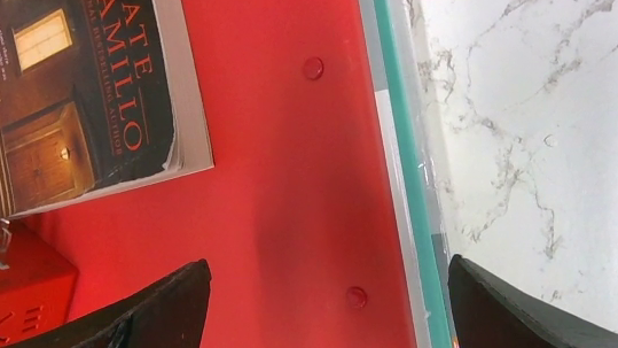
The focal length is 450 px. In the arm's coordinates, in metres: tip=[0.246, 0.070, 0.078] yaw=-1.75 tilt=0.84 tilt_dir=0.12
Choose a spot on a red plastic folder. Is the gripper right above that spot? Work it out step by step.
Red plastic folder: pixel (291, 224)
Going straight down, the gripper lands at: (346, 258)
Offset right in the picture ≈ -0.024 m
Offset up in the picture ≈ 0.012 m
Picture right, in the arm's axes = (cos(yaw), sin(yaw)) = (cos(-1.75), sin(-1.75)) = (-0.178, -0.984)
Picture up, in the arm's axes = (-sin(yaw), cos(yaw)) = (0.984, -0.178)
Move = offset right · picture right + offset up · picture up = -0.024 · (-0.178, -0.984) + 0.012 · (0.984, -0.178) = (0.016, 0.021) m
New position = tip + move = (0.246, 0.070) + (0.016, 0.021) = (0.262, 0.091) m
Length of the move = √(0.016² + 0.021²) = 0.026 m
Lined up (within 0.02 m)? 0.026 ≥ 0.02, so no
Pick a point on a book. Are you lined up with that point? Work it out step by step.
Book: pixel (62, 63)
Going straight down, the gripper lands at: (346, 258)
Offset right in the picture ≈ -0.135 m
Offset up in the picture ≈ 0.083 m
Picture right, in the arm's axes = (cos(yaw), sin(yaw)) = (cos(-1.75), sin(-1.75)) = (-0.178, -0.984)
Picture up, in the arm's axes = (-sin(yaw), cos(yaw)) = (0.984, -0.178)
Move = offset right · picture right + offset up · picture up = -0.135 · (-0.178, -0.984) + 0.083 · (0.984, -0.178) = (0.106, 0.118) m
New position = tip + move = (0.246, 0.070) + (0.106, 0.118) = (0.352, 0.188) m
Length of the move = √(0.106² + 0.118²) = 0.159 m
Lined up (within 0.02 m)? 0.159 ≥ 0.02, so no
